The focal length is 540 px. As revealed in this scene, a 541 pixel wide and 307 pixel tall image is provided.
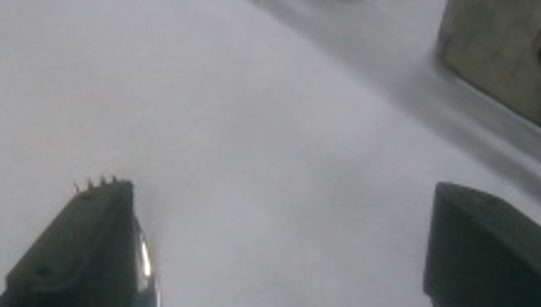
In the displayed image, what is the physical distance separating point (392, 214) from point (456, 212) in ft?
0.332

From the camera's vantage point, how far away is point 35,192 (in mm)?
209

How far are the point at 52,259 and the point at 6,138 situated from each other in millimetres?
172

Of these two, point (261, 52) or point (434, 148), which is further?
point (261, 52)

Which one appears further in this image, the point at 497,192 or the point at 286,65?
the point at 286,65

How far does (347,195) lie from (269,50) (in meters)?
0.069

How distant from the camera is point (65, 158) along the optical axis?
0.213 m

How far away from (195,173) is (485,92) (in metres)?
0.111

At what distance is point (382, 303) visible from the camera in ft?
0.590

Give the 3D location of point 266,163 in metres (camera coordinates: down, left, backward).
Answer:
(0.004, 0.002, -0.203)

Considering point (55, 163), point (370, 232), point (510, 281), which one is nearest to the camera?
point (510, 281)

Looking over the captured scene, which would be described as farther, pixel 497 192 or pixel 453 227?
pixel 497 192

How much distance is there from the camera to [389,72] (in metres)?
0.212

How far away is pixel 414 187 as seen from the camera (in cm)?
19.4

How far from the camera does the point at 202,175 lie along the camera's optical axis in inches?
8.04

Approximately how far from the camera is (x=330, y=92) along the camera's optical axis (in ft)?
0.695

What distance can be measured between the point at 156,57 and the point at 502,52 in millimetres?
132

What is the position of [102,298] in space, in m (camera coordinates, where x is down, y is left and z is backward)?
(0.021, 0.025, -0.076)

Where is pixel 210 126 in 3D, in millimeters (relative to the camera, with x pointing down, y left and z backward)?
(-11, 24, -212)

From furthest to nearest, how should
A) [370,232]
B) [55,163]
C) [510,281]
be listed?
[55,163] → [370,232] → [510,281]

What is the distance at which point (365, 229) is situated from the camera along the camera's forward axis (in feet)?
0.624

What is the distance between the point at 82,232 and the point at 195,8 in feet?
0.568

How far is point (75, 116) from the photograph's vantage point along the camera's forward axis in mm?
220
